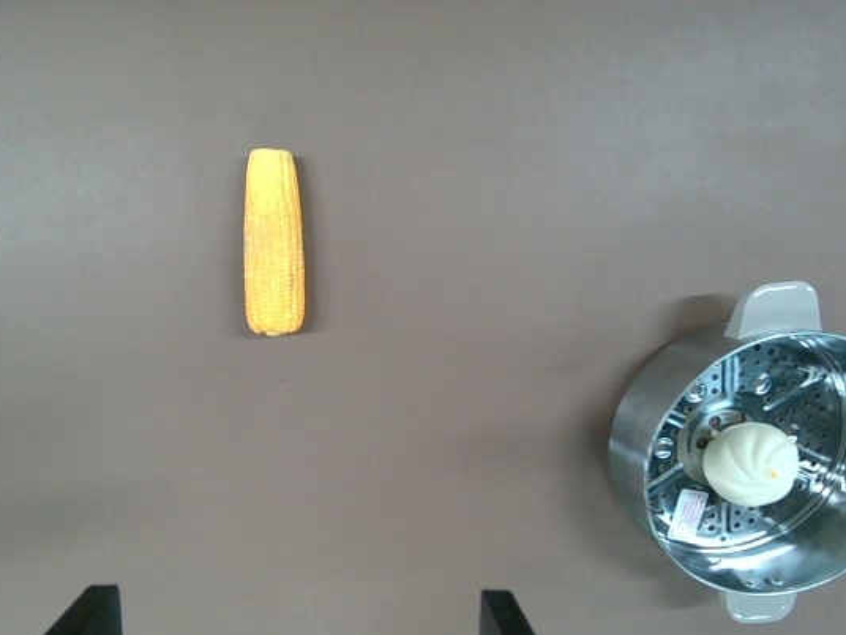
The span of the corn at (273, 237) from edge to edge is 1.9 inches.
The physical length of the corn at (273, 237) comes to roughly 6.1 inches.
